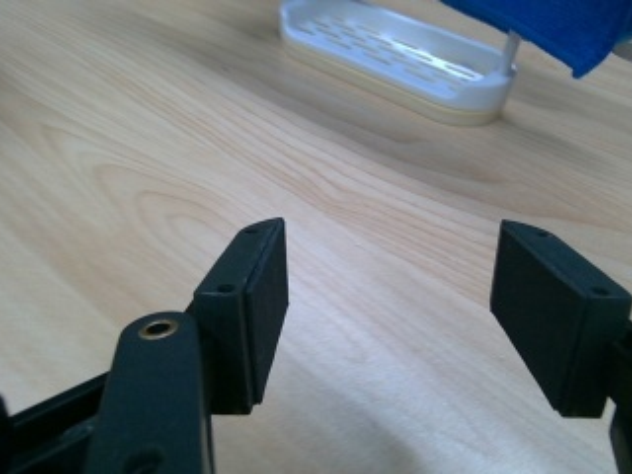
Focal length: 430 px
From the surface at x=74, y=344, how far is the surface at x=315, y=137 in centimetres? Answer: 14.9cm
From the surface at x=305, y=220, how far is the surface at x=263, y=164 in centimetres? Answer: 4.4cm
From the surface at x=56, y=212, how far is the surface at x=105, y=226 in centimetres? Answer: 2.4cm
